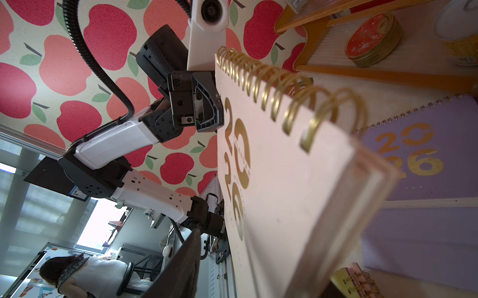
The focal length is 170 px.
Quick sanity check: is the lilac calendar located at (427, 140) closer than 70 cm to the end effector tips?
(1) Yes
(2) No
1
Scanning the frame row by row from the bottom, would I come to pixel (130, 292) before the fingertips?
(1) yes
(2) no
1
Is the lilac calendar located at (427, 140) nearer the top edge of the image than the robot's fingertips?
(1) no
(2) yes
2
